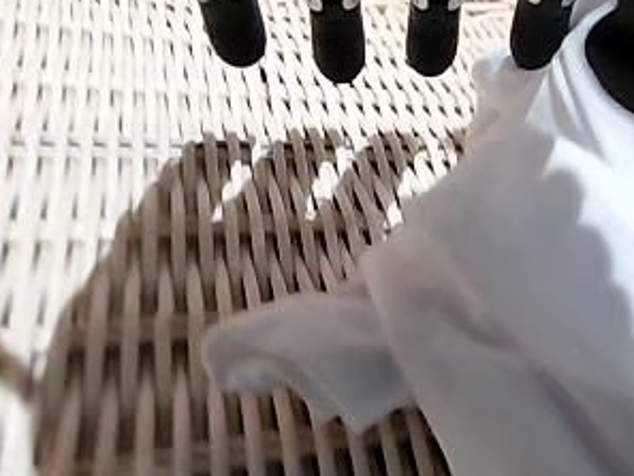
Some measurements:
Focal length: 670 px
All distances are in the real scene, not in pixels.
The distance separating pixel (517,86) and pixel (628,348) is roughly 0.083 meters.
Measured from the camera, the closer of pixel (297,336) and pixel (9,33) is pixel (297,336).
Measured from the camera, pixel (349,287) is 0.160 meters away.
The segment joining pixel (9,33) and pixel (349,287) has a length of 0.137 meters.
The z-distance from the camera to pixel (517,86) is 0.183 meters.
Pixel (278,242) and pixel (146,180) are 0.040 meters apart.
